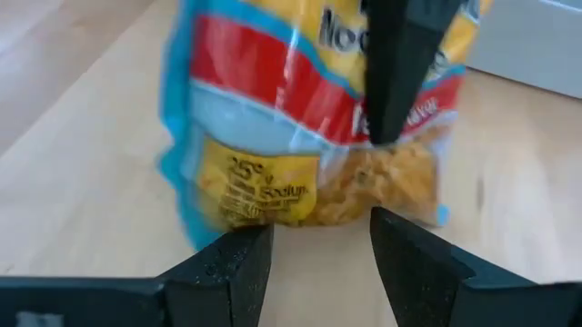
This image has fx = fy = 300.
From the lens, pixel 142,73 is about 0.176 m away.
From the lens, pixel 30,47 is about 0.175 m away.
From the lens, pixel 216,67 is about 0.073 m away.
